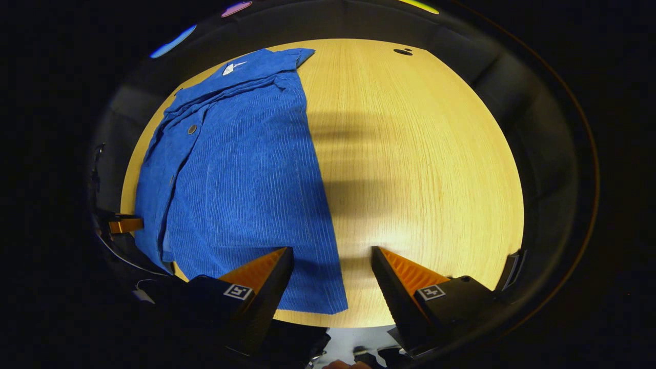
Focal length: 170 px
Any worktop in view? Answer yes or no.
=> Yes.
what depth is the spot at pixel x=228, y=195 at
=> Looks like 0.156 meters.
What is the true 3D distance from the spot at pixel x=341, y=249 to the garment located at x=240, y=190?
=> The distance is about 0.123 meters.
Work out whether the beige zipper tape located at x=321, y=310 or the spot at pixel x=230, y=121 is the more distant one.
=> I can't spot any beige zipper tape.
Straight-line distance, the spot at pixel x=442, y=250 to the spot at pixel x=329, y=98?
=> Estimated: 0.253 meters.
